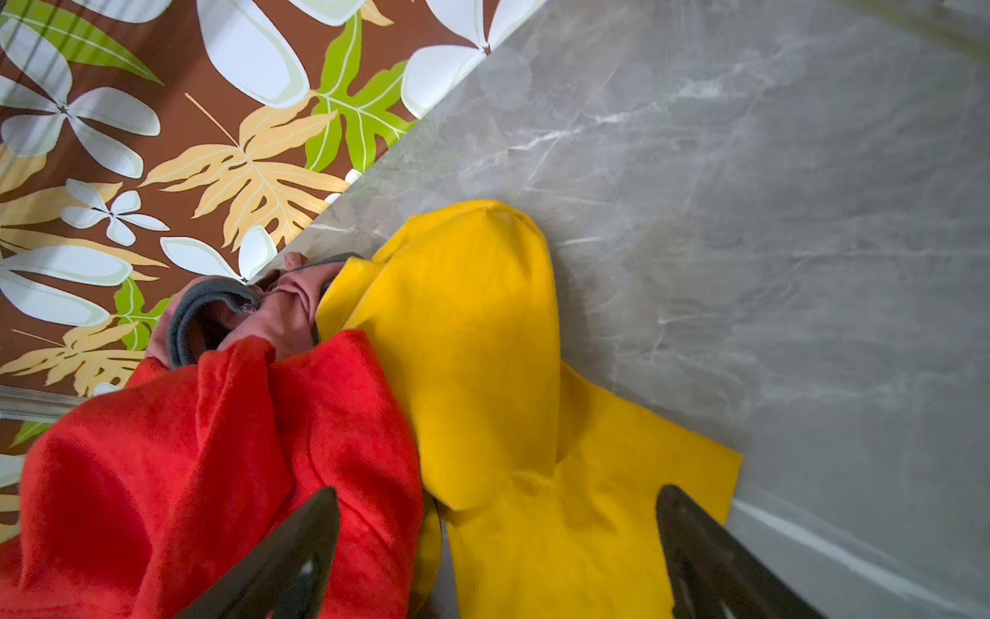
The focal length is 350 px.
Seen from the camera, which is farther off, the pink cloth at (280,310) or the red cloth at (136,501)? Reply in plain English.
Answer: Comparing how far the pink cloth at (280,310) and the red cloth at (136,501) are from the camera, the farther is the pink cloth.
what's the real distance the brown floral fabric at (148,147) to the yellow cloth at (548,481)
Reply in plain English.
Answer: Between the brown floral fabric at (148,147) and the yellow cloth at (548,481), the distance is 21.8 inches.
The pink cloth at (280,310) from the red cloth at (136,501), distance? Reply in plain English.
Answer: Going straight from the pink cloth at (280,310) to the red cloth at (136,501) covers 6.0 inches.
